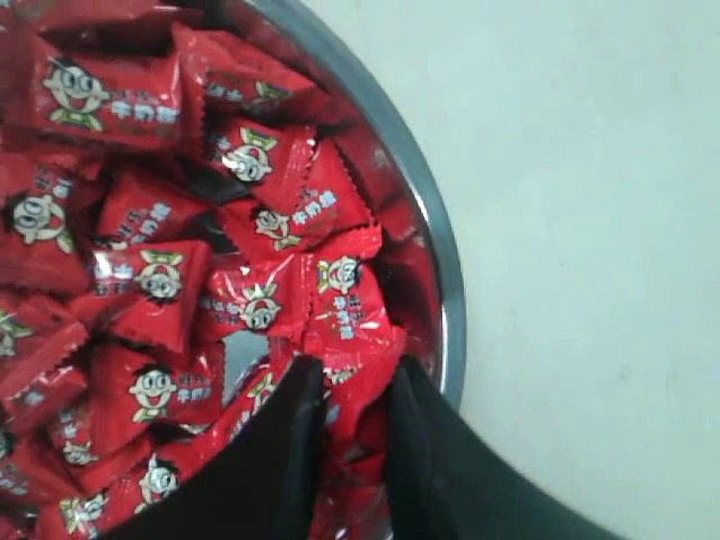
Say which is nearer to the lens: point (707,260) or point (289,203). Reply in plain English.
Closer: point (289,203)
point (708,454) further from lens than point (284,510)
Yes.
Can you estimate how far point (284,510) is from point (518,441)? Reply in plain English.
approx 18.3 cm
